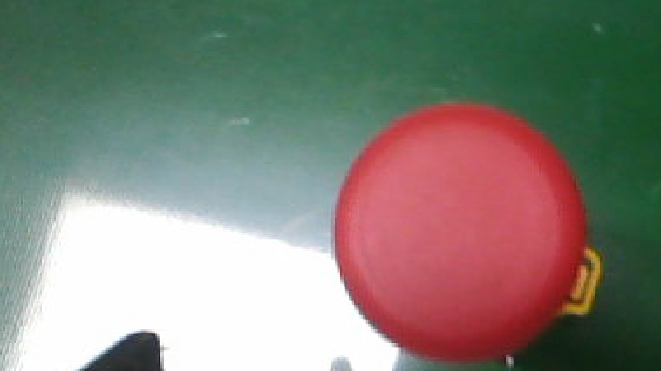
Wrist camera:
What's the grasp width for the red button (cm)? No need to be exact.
I'd say 3 centimeters.
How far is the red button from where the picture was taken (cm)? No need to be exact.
It's roughly 11 centimeters from the lens.
